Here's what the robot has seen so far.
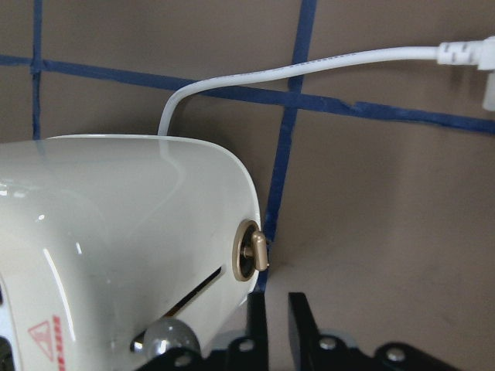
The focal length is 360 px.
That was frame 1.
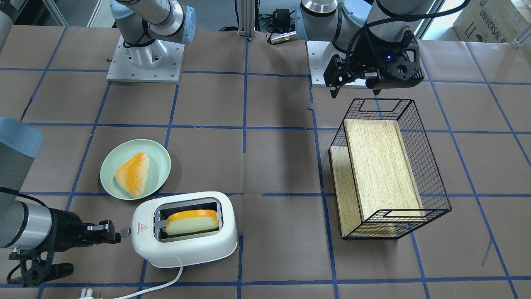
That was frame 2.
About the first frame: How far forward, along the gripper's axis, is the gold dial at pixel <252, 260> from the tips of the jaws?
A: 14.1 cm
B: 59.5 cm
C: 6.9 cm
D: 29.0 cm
C
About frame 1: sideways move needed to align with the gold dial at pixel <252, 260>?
Left: 1.0 cm
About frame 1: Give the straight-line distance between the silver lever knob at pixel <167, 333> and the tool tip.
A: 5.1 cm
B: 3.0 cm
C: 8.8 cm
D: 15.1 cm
A
